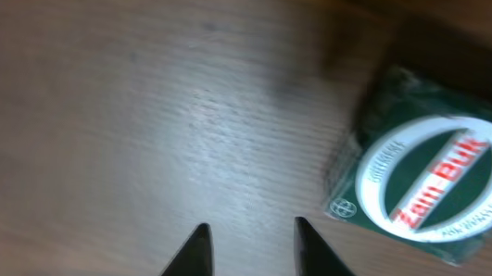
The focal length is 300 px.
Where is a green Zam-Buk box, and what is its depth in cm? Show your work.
Location: (440, 171)
Endpoints: (407, 243), (467, 96)
Span in pixels = √((467 − 407)² + (243 − 96)²) = 159 px
Physical span ≈ 6.5 cm
Depth = focal length × physical span / span in pixels = 300 × 6.5 / 159 = 12.3 cm
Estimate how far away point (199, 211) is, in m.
0.170
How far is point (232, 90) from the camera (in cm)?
13.6
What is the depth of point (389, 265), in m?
0.168
